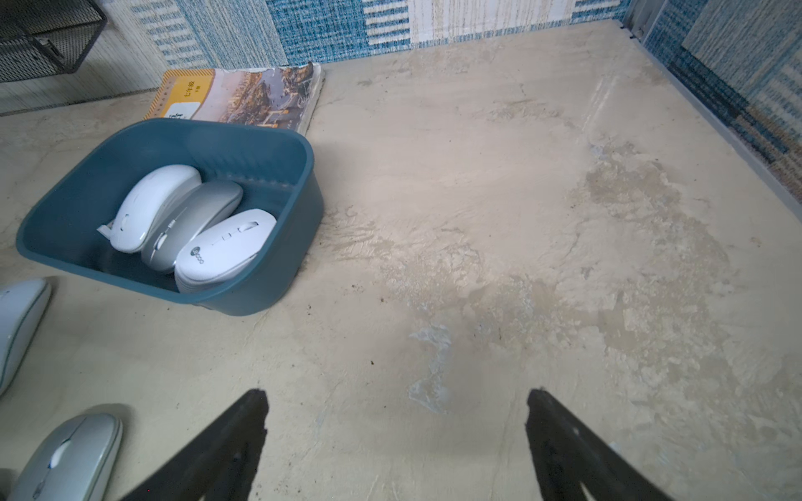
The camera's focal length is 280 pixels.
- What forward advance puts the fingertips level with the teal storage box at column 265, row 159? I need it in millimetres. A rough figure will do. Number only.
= 235
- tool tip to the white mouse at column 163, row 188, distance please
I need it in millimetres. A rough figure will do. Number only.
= 340
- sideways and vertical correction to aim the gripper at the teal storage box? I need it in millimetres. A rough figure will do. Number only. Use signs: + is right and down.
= -138, -34
